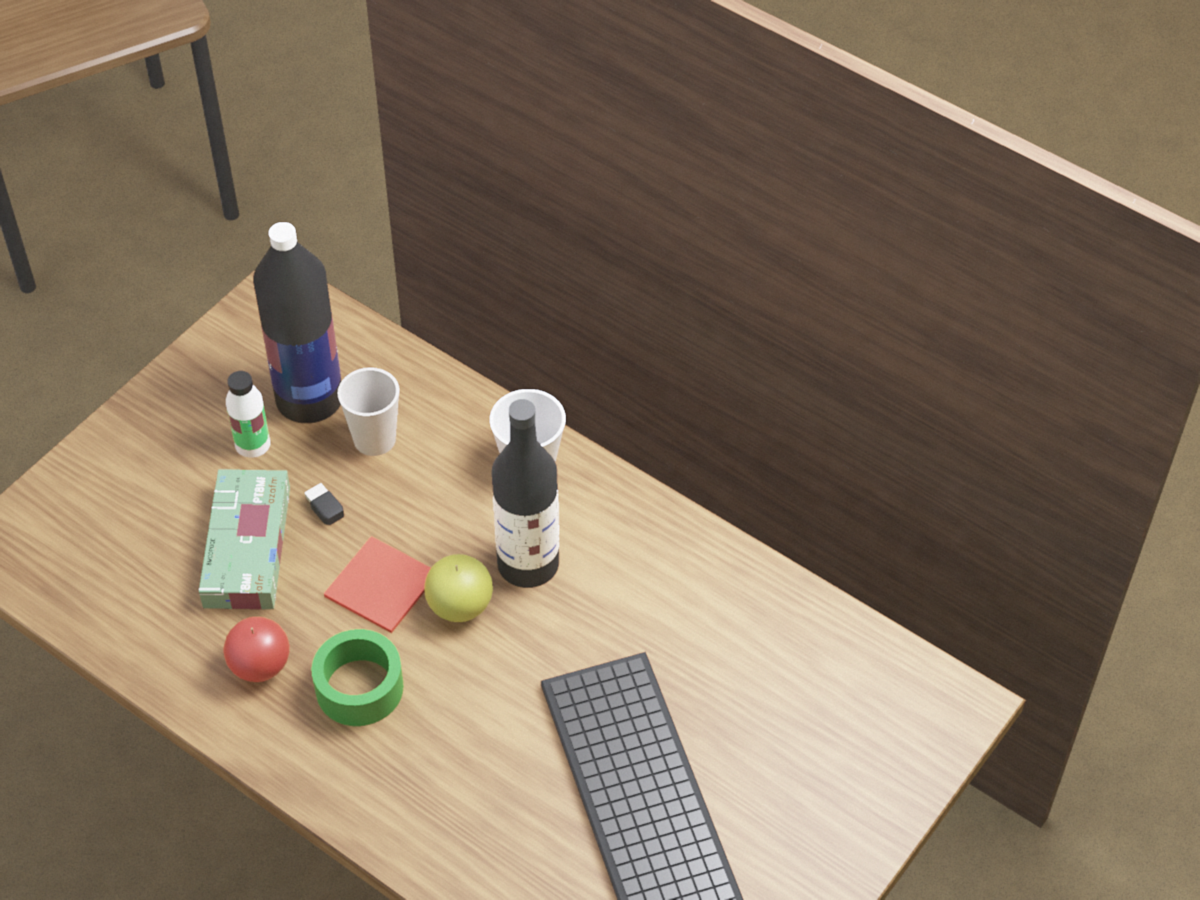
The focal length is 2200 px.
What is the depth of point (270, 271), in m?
2.611
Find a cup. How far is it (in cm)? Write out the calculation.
Position in the image: (370, 409)
Opposite edges: (368, 368), (368, 455)
Size in the image = 455 - 368 = 87 px
Actual size: about 11.0 cm
Depth = focal length * actual size / size in the image = 2200 * 11.0 / 87 = 278.2 cm
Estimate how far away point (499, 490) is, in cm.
251.9
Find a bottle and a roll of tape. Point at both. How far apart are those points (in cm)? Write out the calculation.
Bottle: pixel (525, 503), depth: about 251.7 cm
Roll of tape: pixel (352, 651), depth: about 257.7 cm
Gap in the image plane: about 26.9 cm
Depth gap = 257.7 - 251.7 = 6.0 cm
Distance = sqrt(gap in the image plane^2 + depth gap^2) = sqrt(26.9^2 + 6.0^2) = 27.6 cm
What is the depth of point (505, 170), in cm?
294.8
